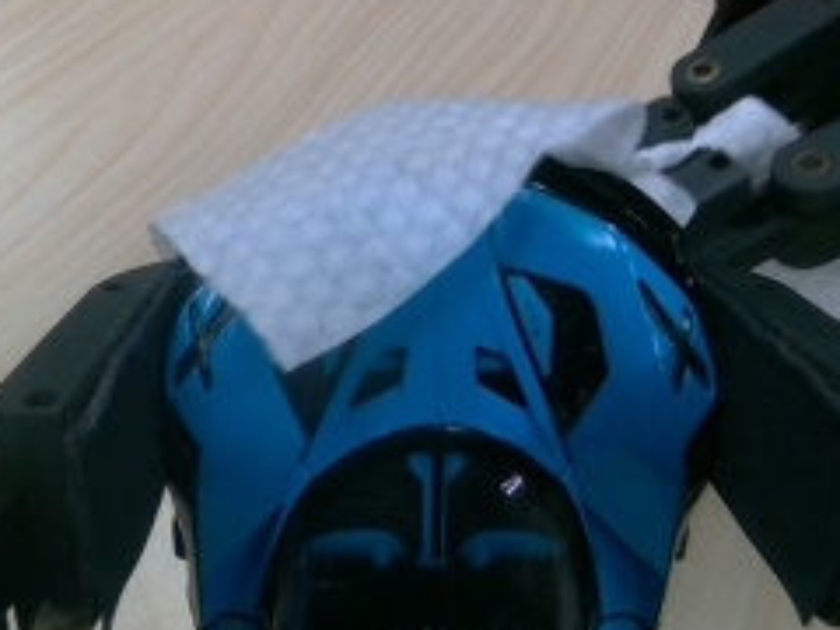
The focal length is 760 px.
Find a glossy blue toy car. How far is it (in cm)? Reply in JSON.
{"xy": [432, 484], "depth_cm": 7.7}
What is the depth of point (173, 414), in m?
0.084
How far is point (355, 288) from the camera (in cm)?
8.0
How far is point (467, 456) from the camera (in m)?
0.077
